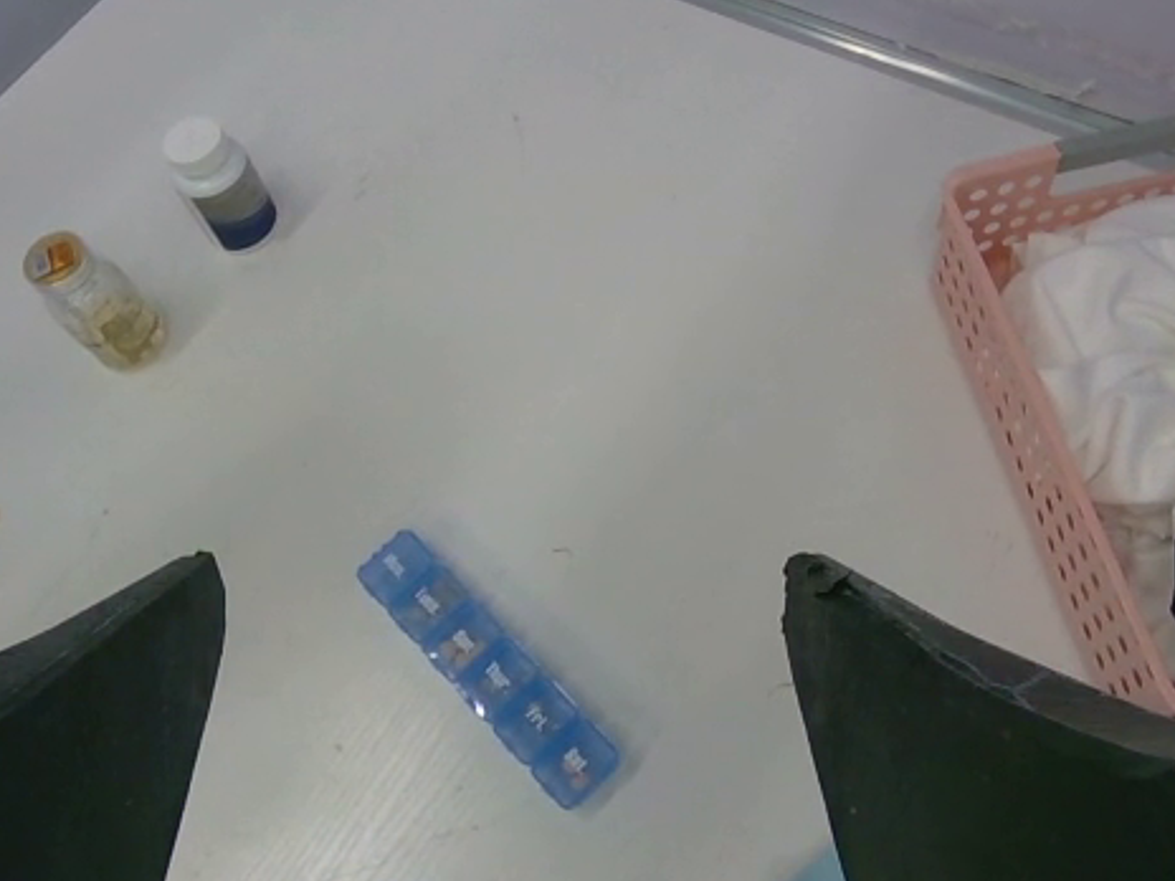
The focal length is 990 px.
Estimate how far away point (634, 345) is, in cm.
59.2
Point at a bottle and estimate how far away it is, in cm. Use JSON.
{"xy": [213, 173], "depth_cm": 61.0}
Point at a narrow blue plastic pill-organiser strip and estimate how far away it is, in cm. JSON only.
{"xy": [500, 679], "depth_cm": 49.9}
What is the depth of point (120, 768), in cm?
11.1
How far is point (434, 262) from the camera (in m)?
0.642
